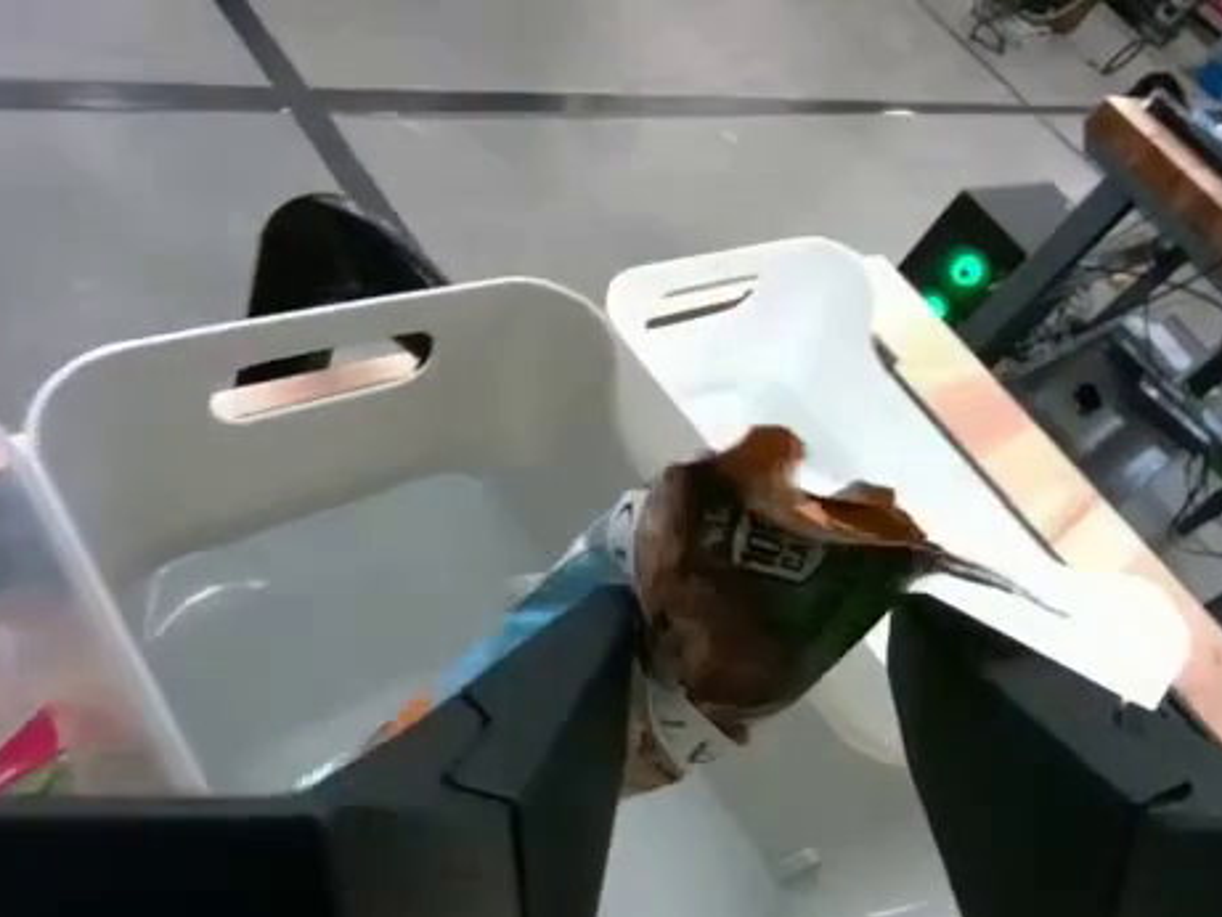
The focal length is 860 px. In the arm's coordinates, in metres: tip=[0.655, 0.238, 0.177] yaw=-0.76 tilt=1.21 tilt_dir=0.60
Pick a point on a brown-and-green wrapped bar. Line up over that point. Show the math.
Brown-and-green wrapped bar: pixel (759, 584)
Spot straight below the gripper: (780, 634)
Error right in the image ≈ -0.012 m
Error up in the image ≈ -0.006 m (measured parallel to the ground, though from here the point appears above the landing spot)
Image right, in the arm's axes = (cos(yaw), sin(yaw)) = (cos(-0.76), sin(-0.76)) = (0.725, -0.689)
Image up, in the arm's axes = (-sin(yaw), cos(yaw)) = (0.689, 0.725)
Move = error right × image right + error up × image up = -0.012 × (0.725, -0.689) + (-0.006) × (0.689, 0.725) = (-0.013, 0.004) m
Target = tip + move = (0.655, 0.238) + (-0.013, 0.004) = (0.642, 0.242) m
Length of the move = √((-0.013)² + 0.004²) = 0.014 m
Already lined up (within 0.02 m)? 0.014 < 0.02, so yes
